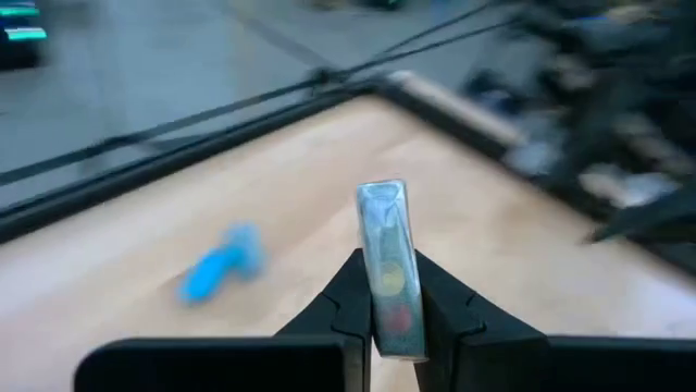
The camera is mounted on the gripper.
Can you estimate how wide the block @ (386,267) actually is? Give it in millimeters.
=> approx. 11 millimetres
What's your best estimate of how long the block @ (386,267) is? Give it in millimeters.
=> approx. 40 millimetres
